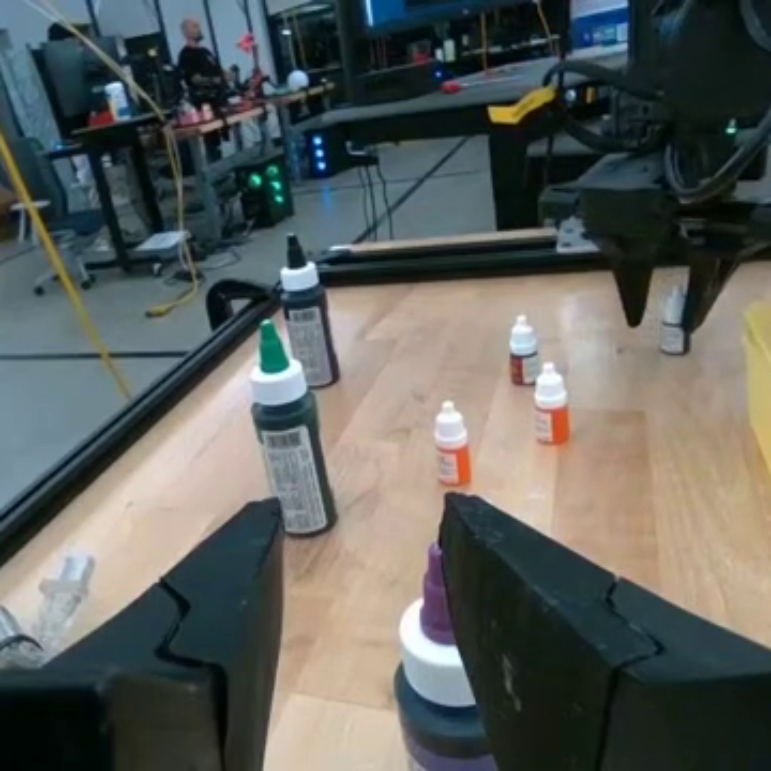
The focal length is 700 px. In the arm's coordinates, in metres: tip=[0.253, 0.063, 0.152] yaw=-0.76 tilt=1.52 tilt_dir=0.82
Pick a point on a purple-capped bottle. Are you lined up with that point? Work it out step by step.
Purple-capped bottle: at (437, 705)
Where the gripper would land if it went straight down: below the image
Offset right in the image: about 0.015 m
Offset up in the image: about 0.068 m
Image right, in the arm's axes = (cos(yaw), sin(yaw)) = (cos(-0.76), sin(-0.76)) = (0.725, -0.689)
Image up, in the arm's axes = (-sin(yaw), cos(yaw)) = (0.689, 0.725)
Move = offset right * image right + offset up * image up = 0.015 * (0.725, -0.689) + 0.068 * (0.689, 0.725) = (0.058, 0.039) m
Target = tip + move = (0.253, 0.063) + (0.058, 0.039) = (0.311, 0.102) m
Length of the move = sqrt(0.058^2 + 0.039^2) = 0.070 m
Lined up (within 0.02 m)? 0.070 >= 0.02, so no
